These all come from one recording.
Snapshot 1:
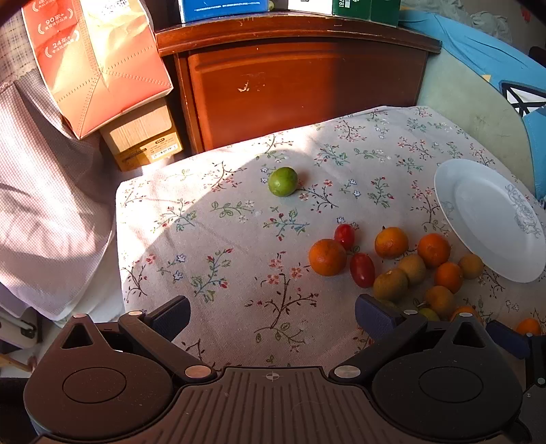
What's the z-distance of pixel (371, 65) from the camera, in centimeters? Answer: 32.1 cm
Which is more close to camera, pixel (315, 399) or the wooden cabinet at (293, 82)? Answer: pixel (315, 399)
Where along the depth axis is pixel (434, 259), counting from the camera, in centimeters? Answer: 19.8 cm
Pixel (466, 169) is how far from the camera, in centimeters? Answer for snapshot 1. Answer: 28.4 cm
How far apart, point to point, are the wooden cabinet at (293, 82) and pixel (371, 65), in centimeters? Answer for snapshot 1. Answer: 14.5 cm
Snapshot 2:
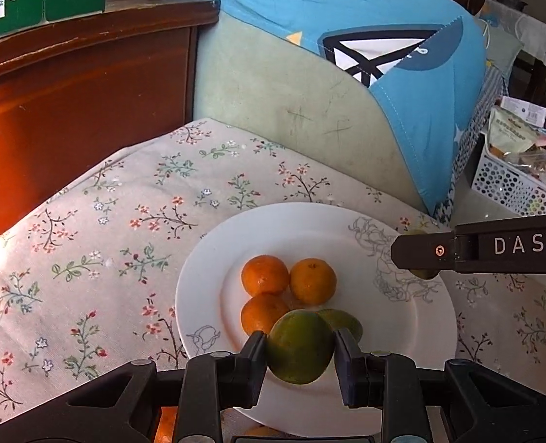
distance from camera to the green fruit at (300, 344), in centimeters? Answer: 13.7 cm
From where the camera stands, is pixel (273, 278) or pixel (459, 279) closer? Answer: pixel (273, 278)
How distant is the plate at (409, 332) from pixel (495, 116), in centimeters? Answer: 103.0 cm
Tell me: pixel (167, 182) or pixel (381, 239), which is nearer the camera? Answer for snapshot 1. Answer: pixel (381, 239)
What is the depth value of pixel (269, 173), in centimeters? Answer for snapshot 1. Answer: 29.1 cm
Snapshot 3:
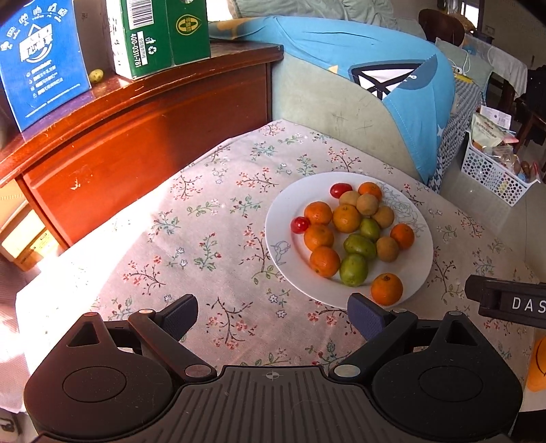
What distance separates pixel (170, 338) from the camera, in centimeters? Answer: 7.6 cm
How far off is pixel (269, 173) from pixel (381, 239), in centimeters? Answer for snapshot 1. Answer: 14.9 cm
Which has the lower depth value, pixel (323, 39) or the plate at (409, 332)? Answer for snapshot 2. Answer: the plate at (409, 332)
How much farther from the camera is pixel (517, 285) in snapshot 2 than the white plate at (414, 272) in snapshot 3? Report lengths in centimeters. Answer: 4.5 cm
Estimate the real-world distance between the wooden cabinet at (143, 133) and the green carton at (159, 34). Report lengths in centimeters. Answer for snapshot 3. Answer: 14.3 cm
